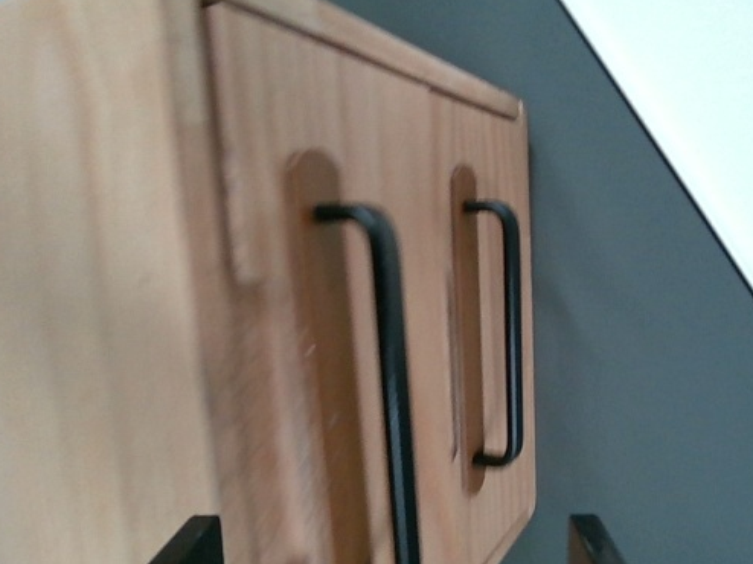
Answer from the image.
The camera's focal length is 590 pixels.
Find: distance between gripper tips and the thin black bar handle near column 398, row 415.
Distance is 77 millimetres.
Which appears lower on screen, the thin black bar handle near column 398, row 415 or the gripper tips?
The gripper tips are lower in the picture.
